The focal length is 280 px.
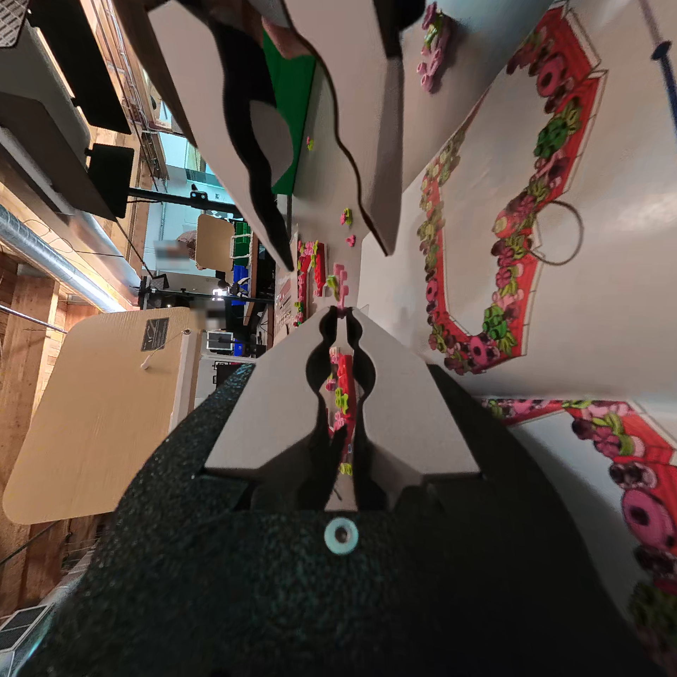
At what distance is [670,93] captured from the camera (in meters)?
0.065

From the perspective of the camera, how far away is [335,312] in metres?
0.132

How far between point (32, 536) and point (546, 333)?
20.341 feet

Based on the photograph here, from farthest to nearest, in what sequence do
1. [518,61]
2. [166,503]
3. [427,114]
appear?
[427,114]
[518,61]
[166,503]

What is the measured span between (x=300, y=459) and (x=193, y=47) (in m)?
0.142

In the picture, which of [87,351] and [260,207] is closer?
[260,207]

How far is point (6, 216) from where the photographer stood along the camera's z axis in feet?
7.619

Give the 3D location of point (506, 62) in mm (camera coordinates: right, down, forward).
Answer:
(65, -107, 110)

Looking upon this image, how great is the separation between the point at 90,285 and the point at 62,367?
14.573 ft

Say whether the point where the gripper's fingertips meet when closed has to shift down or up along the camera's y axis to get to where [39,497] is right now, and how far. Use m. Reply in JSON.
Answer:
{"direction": "down", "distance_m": 0.234}

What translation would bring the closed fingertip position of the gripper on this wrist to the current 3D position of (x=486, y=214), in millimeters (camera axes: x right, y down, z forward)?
(58, -33, -41)

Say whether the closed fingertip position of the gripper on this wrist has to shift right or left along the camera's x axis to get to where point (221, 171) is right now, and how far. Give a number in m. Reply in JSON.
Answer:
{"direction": "left", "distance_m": 0.051}

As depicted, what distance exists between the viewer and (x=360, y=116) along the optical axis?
9.5 cm

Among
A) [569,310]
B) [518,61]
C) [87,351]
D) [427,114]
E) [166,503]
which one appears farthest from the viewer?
[87,351]

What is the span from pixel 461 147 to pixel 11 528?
17.550 ft

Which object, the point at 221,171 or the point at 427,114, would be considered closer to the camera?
the point at 221,171

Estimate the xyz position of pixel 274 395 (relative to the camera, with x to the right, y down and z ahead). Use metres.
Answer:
(-0.019, 0.017, 0.083)

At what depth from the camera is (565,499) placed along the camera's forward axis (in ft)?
0.262

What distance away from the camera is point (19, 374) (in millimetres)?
3440

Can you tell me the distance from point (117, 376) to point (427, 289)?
21.66 inches

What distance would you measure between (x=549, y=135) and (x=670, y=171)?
0.131 feet

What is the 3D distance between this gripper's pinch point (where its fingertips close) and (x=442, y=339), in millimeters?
55

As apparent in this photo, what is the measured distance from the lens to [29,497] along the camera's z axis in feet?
1.277

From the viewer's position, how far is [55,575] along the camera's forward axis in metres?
4.113

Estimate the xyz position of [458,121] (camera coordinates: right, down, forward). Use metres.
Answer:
(0.057, -0.102, 0.134)

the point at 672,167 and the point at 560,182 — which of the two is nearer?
the point at 672,167

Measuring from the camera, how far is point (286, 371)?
0.092 m
